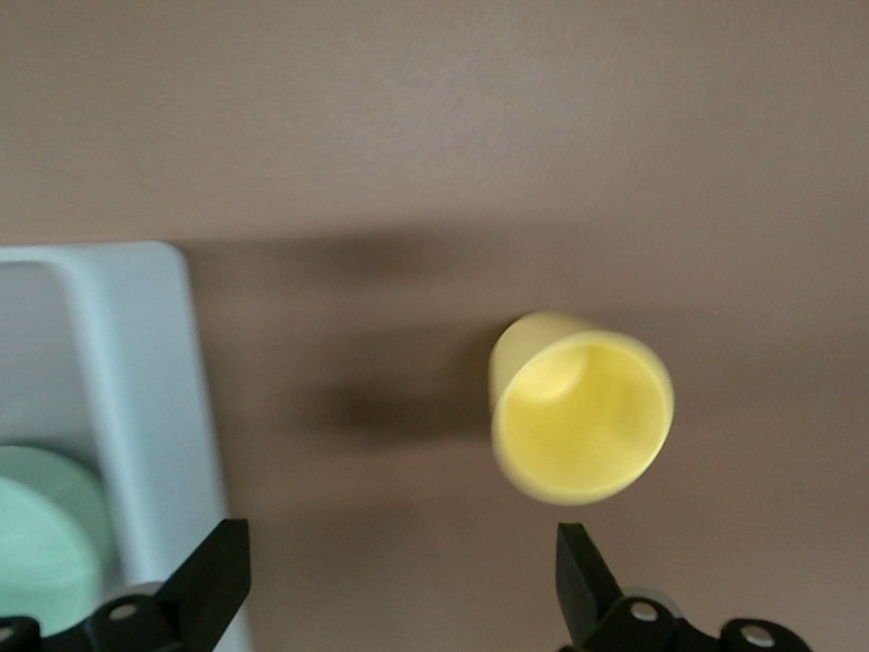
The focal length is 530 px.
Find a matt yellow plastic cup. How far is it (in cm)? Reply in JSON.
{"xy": [580, 390], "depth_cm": 29.9}
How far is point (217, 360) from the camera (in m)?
0.29
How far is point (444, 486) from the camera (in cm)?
32.5
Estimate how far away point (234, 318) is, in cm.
28.3
